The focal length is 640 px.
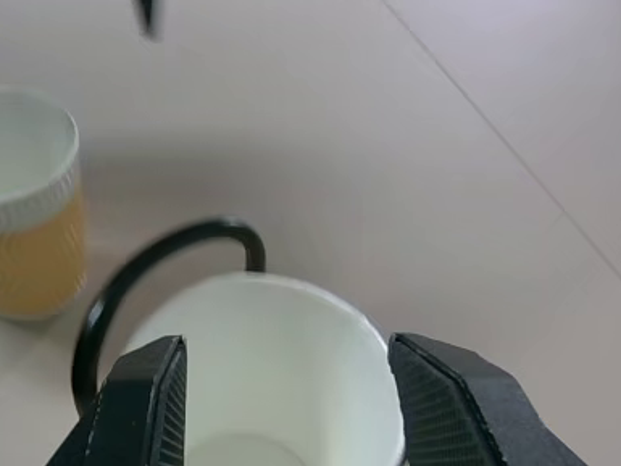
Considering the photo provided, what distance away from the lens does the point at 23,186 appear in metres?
0.264

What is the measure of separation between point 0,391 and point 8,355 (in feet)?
0.059

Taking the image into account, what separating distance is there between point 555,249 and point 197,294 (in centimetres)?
24.4

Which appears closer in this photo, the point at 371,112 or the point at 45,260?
the point at 45,260

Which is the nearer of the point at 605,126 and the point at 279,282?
the point at 279,282

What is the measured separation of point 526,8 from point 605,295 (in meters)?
0.283

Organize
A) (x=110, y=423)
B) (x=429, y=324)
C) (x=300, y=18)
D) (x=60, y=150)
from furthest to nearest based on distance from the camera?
(x=300, y=18)
(x=429, y=324)
(x=60, y=150)
(x=110, y=423)

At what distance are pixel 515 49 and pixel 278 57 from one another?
0.175 meters

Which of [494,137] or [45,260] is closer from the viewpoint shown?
[45,260]

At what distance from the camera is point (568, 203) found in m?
0.387

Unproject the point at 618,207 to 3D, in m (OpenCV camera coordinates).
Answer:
(0.174, -0.014, 0.391)

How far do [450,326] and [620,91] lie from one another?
25.7 cm

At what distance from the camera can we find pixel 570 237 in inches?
14.49

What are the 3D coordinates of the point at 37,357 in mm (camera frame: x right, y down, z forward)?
(-122, 56, 270)

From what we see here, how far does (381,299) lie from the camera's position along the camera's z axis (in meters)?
0.317

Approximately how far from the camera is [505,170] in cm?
40.0

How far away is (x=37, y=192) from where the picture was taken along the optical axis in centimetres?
22.9

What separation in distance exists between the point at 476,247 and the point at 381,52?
7.21 inches

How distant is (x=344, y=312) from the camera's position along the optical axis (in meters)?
0.179

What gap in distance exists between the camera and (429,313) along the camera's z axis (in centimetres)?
31.6

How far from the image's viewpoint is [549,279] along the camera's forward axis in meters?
0.345

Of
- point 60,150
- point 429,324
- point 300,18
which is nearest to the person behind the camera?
point 60,150

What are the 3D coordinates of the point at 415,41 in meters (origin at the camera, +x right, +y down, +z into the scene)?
(0.074, -0.138, 0.487)
